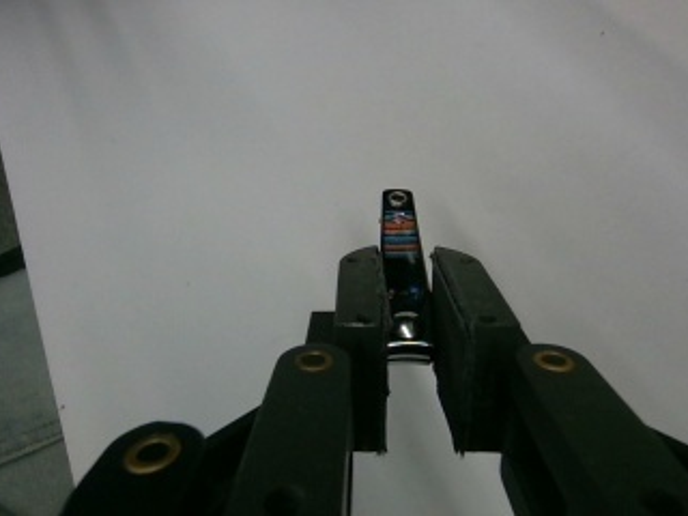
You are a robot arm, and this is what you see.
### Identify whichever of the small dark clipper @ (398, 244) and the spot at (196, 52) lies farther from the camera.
The spot at (196, 52).

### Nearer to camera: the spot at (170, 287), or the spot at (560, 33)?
The spot at (170, 287).

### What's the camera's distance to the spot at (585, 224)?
15.5 cm.

